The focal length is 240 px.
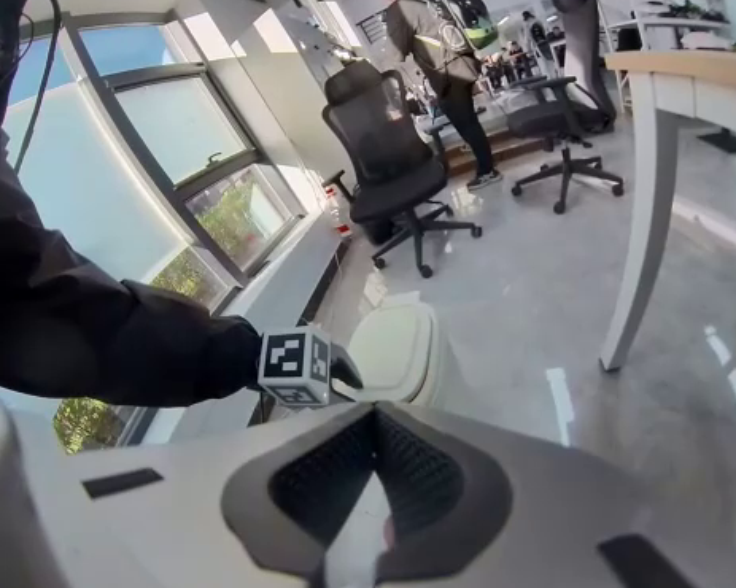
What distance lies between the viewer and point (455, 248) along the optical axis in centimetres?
127.6

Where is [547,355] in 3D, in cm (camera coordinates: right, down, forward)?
(56.9, 20.1, 64.8)

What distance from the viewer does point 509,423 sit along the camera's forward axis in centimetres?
58.2

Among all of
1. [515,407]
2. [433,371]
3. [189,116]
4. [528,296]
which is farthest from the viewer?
[189,116]

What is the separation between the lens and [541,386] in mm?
599

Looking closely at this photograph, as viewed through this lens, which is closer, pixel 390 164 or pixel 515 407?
pixel 515 407

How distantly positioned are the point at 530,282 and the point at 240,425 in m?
1.37

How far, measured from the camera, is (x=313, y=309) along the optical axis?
149.5 cm

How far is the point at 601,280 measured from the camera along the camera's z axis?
2.249ft

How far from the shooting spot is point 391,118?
1134mm

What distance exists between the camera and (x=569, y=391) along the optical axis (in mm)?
540

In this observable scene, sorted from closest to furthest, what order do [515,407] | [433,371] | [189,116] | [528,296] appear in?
[433,371] → [515,407] → [528,296] → [189,116]

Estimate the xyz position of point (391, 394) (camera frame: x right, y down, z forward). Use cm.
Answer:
(3.9, 16.9, 38.6)

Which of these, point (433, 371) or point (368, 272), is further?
point (368, 272)

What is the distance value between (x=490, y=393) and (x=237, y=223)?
70.23 inches

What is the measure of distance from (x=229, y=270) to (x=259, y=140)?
1093 millimetres

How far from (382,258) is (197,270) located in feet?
3.75

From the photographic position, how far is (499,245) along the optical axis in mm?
1113

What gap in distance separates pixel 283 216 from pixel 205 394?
1.96 m

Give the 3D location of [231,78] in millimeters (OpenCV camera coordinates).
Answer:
(-1023, -1561, 1260)

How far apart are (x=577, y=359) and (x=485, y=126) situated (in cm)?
267.6

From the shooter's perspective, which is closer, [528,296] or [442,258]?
[528,296]

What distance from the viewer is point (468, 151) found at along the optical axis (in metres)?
2.06
